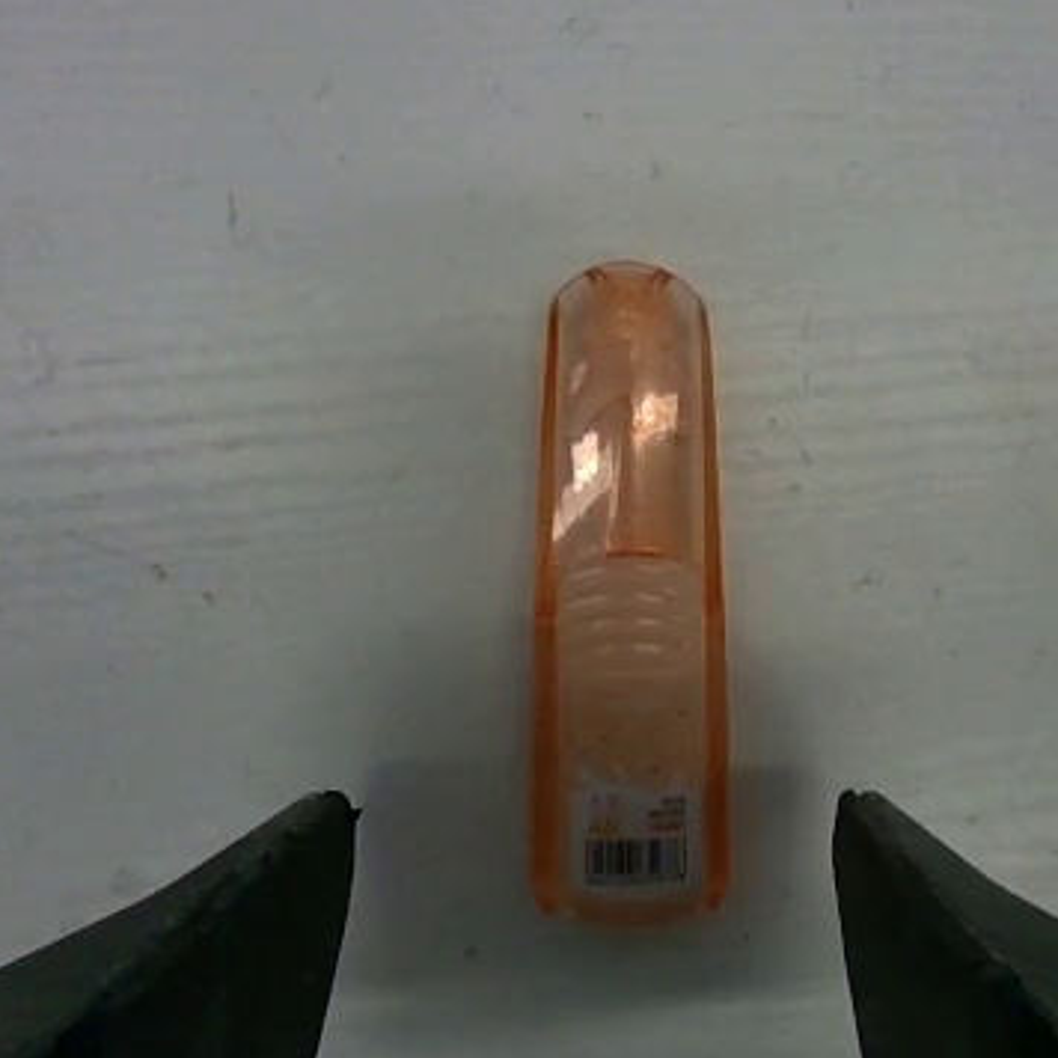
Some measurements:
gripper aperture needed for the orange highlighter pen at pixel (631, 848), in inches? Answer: 0.9 inches
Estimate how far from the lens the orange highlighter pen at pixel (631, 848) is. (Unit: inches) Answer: 5.8 inches
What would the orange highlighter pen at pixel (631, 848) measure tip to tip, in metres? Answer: 0.083 metres
